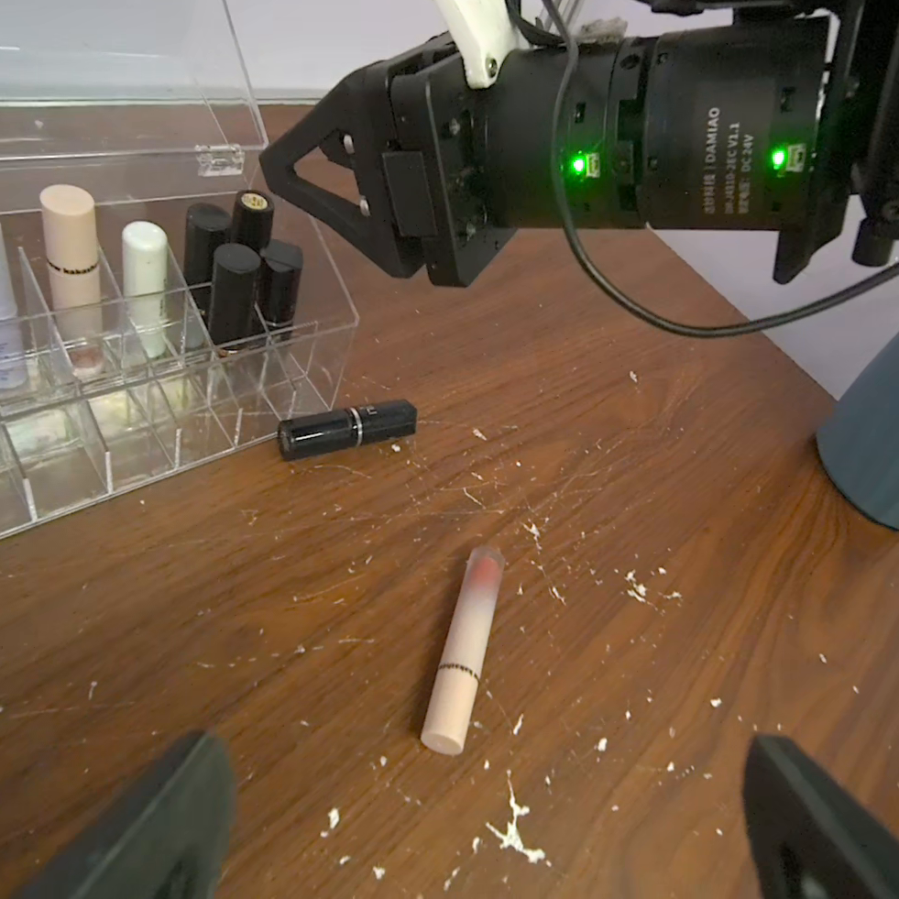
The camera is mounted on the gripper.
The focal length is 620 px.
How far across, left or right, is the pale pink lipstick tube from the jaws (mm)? left 8
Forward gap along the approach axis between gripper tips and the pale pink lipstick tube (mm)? 134
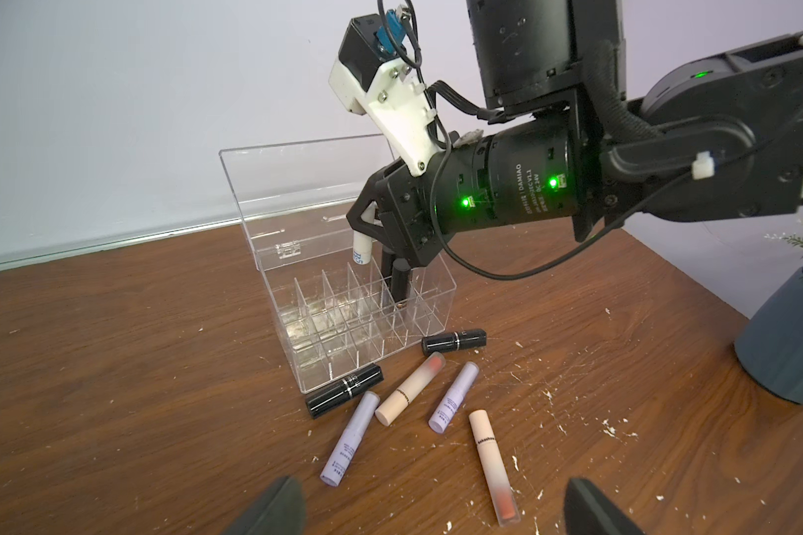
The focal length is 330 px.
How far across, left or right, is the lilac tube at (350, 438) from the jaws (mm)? left 69
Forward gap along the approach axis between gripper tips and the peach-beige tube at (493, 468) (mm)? 138
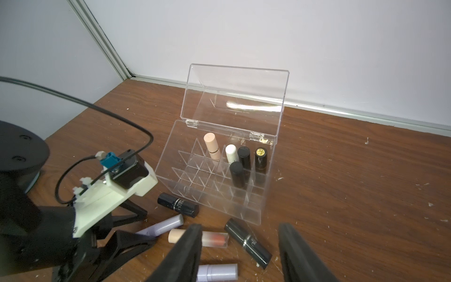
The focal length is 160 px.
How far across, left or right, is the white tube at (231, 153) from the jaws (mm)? left 3
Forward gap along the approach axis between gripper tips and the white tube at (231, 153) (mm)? 167
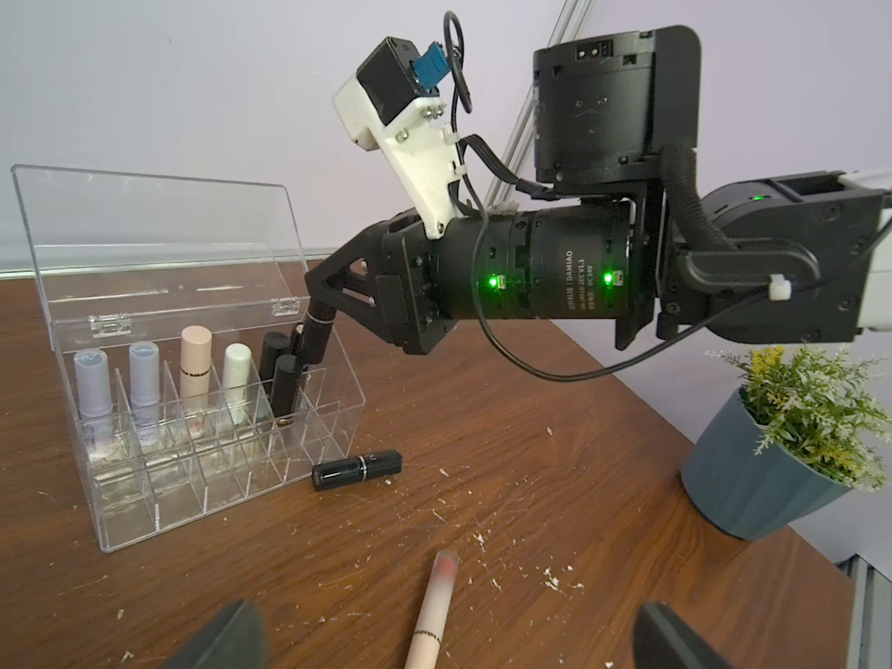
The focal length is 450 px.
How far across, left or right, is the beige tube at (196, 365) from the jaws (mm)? left 175
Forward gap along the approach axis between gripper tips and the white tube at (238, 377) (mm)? 247
